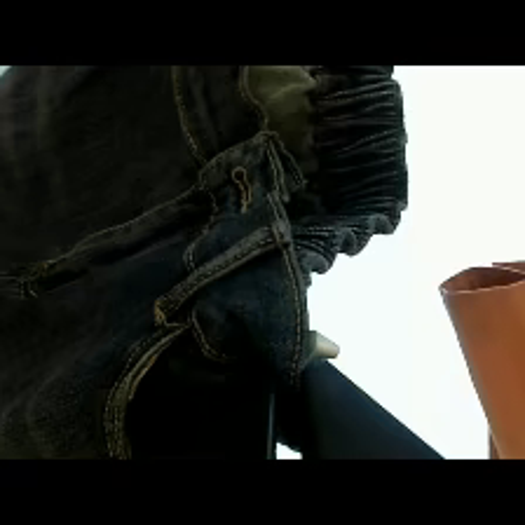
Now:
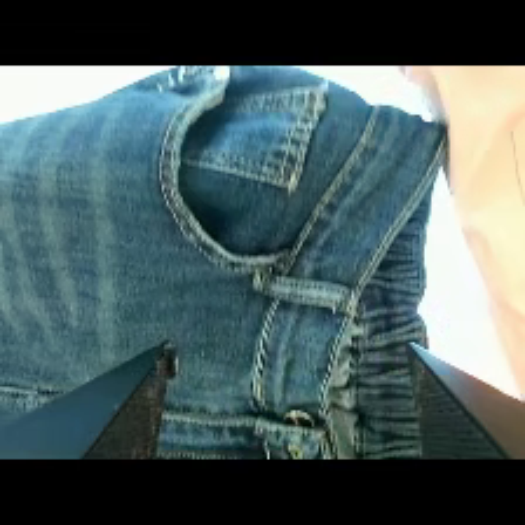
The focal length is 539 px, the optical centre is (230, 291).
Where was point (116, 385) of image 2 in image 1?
on the gripper
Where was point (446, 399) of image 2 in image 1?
on the gripper
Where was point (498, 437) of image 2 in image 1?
on the gripper
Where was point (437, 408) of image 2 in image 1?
on the gripper
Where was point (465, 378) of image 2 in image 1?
on the gripper
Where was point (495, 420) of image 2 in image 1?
on the gripper
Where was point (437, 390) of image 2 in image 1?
on the gripper
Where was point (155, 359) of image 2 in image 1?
on the gripper
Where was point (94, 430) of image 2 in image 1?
on the gripper
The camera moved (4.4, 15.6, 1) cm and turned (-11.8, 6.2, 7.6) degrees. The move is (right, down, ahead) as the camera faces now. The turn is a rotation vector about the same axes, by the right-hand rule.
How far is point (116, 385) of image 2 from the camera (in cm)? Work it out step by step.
Same point in image 1: it moves with the camera, so can't triangulate
Estimated depth ≈ 13.1 cm
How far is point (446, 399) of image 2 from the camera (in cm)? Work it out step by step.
Same point in image 1: it moves with the camera, so can't triangulate
Estimated depth ≈ 13.3 cm
